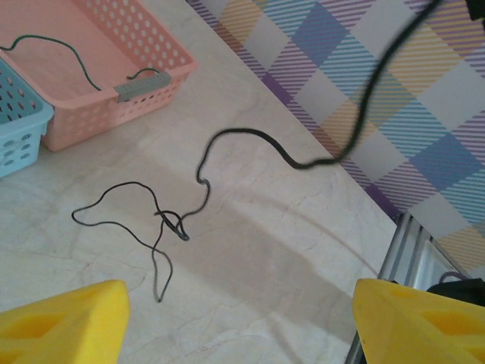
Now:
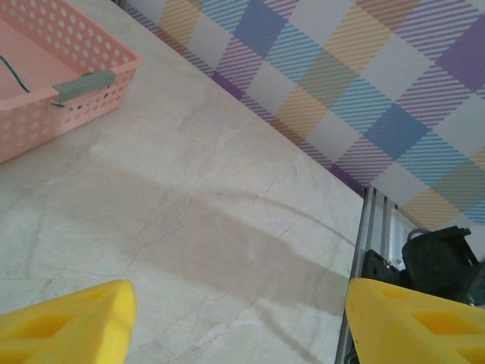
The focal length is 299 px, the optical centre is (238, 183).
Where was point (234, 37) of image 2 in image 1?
[291, 41]
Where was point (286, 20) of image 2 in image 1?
[348, 31]
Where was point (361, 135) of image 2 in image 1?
[406, 159]
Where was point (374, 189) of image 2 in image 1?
[411, 216]
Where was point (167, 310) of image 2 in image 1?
[184, 308]
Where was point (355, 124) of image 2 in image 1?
[402, 148]
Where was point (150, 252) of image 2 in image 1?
[178, 250]
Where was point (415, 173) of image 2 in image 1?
[459, 208]
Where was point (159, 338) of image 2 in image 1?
[174, 333]
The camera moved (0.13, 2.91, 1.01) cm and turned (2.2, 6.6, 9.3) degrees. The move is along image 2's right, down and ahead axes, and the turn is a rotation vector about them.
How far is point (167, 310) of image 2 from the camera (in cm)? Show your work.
In image 1: (184, 308)
Lens distortion: small
With the camera's turn undone = (184, 308) rotated by (-2.2, -6.6, -9.3) degrees = (169, 335)
Shift in y = 335 - 310 = 25 px
Pixels from centre = 335 - 183 = 152 px
Depth = (focal length * move down - pixels from centre * move ahead) / shift = (299 * 2.91 - 152 * 1.01) / 25 = (870.09 - 153.52) / 25 = 716.57 / 25 = 28.7 cm
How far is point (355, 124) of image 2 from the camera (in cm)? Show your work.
In image 1: (402, 148)
Lens distortion: small
With the camera's turn undone = (402, 148) rotated by (-2.2, -6.6, -9.3) degrees = (353, 139)
Shift in y = 139 - 124 = 15 px
Pixels from centre = 139 - 183 = -44 px
Depth = (focal length * move down - pixels from centre * move ahead) / shift = (299 * 2.91 - (-44) * 1.01) / 15 = (870.09 - (-44.44)) / 15 = 914.53 / 15 = 61.0 cm
